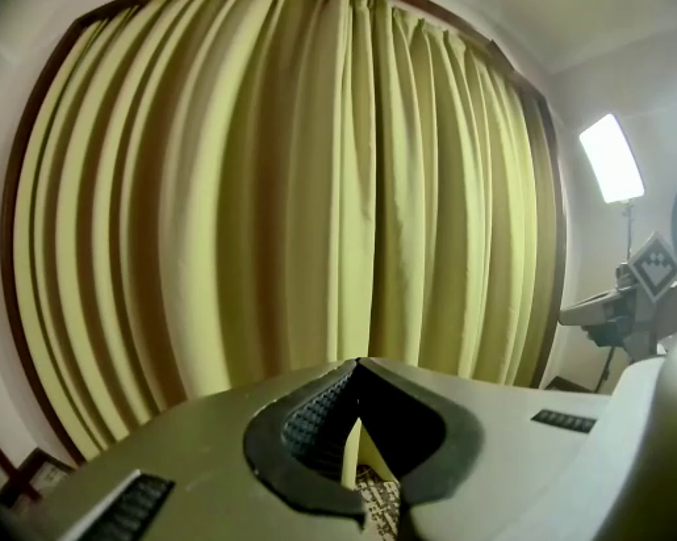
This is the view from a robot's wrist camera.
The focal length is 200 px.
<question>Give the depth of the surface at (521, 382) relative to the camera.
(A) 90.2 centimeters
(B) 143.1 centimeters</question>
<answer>(A)</answer>
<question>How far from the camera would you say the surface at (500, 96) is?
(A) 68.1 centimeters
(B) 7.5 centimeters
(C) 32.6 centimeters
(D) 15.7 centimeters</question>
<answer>(A)</answer>
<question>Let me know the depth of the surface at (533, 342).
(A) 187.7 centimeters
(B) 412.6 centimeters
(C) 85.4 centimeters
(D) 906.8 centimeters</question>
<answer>(C)</answer>
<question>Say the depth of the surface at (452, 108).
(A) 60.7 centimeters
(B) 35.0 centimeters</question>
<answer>(A)</answer>
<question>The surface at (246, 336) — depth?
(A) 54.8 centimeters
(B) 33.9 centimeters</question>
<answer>(A)</answer>
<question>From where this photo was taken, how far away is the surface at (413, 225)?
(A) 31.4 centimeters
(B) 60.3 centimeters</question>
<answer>(B)</answer>
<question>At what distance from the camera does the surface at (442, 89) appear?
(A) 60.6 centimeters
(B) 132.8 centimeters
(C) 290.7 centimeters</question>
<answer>(A)</answer>
